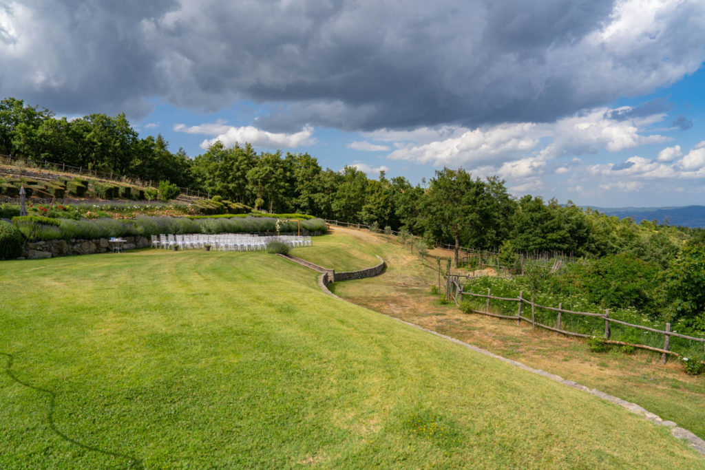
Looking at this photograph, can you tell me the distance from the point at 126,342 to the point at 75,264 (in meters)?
8.69

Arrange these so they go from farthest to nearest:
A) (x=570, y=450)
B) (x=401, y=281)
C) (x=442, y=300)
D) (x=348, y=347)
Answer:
(x=401, y=281), (x=442, y=300), (x=348, y=347), (x=570, y=450)

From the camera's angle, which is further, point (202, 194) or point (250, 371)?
point (202, 194)

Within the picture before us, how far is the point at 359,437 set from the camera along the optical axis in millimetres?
4387

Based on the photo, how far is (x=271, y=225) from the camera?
34125 millimetres

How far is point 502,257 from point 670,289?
90.1ft

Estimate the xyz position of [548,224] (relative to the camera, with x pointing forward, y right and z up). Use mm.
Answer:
(49375, 26537, 1399)

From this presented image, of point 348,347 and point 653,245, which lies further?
point 653,245

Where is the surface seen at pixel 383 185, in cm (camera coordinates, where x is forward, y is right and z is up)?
(7312, 615, 995)

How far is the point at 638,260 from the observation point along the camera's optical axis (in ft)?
50.8

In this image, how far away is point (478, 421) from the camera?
200 inches

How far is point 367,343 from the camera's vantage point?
7.39 meters

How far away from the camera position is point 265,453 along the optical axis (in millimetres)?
3914

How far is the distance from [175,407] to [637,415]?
8116 millimetres

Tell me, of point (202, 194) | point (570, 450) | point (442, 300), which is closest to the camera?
point (570, 450)

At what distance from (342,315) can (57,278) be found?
24.9ft

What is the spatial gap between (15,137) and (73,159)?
6998 mm

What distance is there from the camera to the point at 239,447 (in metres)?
3.93

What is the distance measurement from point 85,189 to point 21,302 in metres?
33.0

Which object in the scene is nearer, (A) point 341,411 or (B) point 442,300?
(A) point 341,411

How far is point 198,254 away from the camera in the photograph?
61.1 feet

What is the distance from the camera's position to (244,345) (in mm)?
6301

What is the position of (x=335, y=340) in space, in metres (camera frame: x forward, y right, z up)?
(7.14, -0.33, -2.08)
